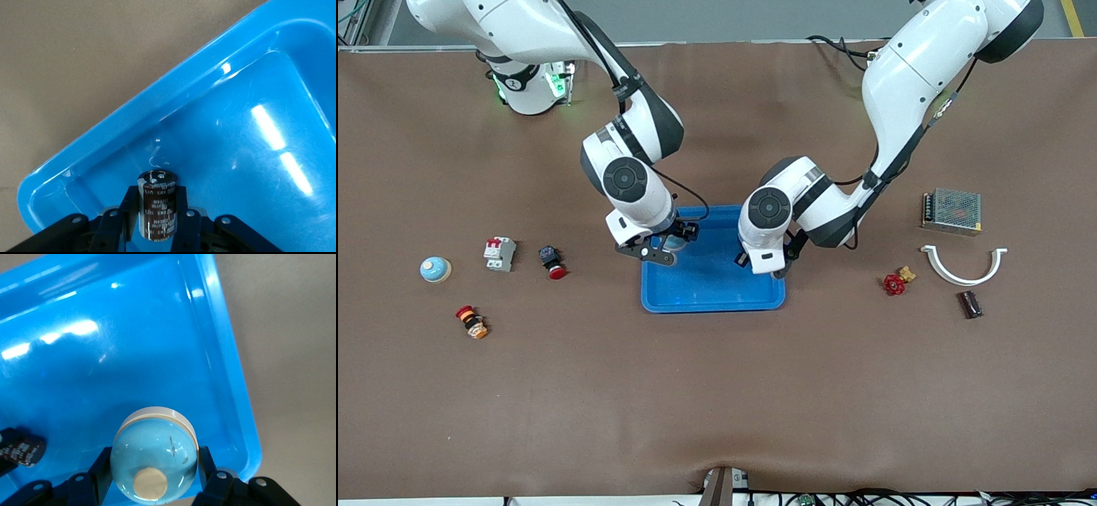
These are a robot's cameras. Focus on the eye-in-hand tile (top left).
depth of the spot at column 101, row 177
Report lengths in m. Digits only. 0.175
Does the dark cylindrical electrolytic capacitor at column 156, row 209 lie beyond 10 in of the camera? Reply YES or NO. NO.
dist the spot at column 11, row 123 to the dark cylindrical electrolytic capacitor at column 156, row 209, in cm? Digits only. 14.8
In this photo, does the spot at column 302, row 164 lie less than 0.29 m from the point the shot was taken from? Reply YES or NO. YES.
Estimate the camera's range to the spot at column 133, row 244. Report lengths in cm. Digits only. 19.2
